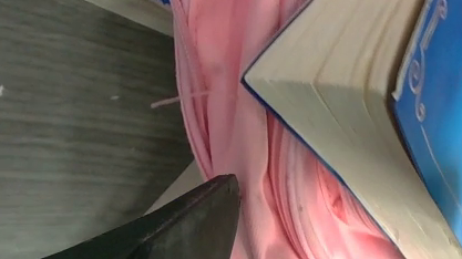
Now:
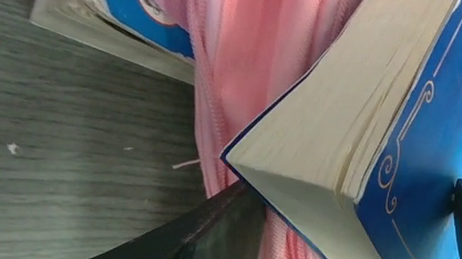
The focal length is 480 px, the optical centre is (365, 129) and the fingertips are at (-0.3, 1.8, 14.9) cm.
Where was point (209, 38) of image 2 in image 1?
out of view
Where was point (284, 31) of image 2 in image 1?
out of view
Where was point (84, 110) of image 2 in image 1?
[69, 57]
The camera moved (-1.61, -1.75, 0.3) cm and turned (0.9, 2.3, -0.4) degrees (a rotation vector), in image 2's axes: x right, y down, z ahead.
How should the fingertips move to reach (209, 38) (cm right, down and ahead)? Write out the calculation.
Same point in image 1: out of view, so can't triangulate
Depth by eye ~ 14.9 cm
Right of the camera = (x - centre x) * depth / focal length = (209 - 365) * 14.9 / 480 = -4.8 cm
Down from the camera = (y - centre y) * depth / focal length = (38 - 129) * 14.9 / 480 = -2.8 cm
From the fingertips = (right, down, depth) - fingertips = (-4.8, -2.8, 14.9) - (-0.3, 1.8, 14.9) = (-4.5, -4.6, 0.0) cm
If I closed now, would that point be between the fingertips? no
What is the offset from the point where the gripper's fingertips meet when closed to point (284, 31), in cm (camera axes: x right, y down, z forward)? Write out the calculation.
Same point in image 1: out of view, so can't triangulate
Depth by eye ~ 14.4 cm
Right of the camera = (x - centre x) * depth / focal length = (284 - 365) * 14.4 / 480 = -2.4 cm
Down from the camera = (y - centre y) * depth / focal length = (31 - 129) * 14.4 / 480 = -2.9 cm
From the fingertips = (right, down, depth) - fingertips = (-2.4, -2.9, 14.4) - (-0.3, 1.8, 14.9) = (-2.1, -4.7, -0.5) cm
If I closed now, would that point be between the fingertips? no
